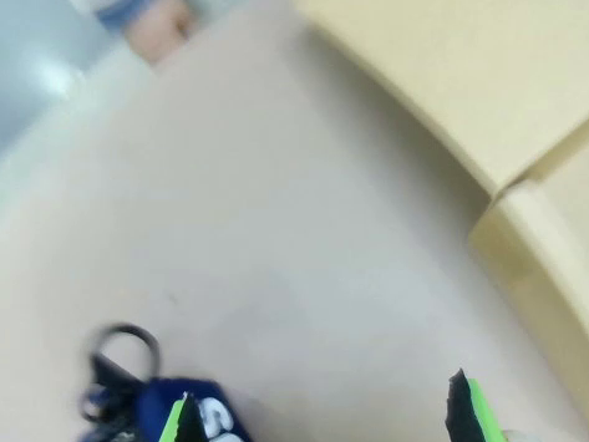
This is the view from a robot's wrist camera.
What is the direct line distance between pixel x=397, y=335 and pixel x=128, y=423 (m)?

approx 0.172 m

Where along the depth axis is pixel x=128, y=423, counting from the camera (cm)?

I'd say 20.1 cm.

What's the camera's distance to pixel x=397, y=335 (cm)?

I'd say 27.9 cm.

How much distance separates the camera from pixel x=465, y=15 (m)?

Roughly 0.251 m.

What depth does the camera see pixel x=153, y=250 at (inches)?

That's 12.7 in.

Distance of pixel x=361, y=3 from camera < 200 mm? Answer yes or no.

no

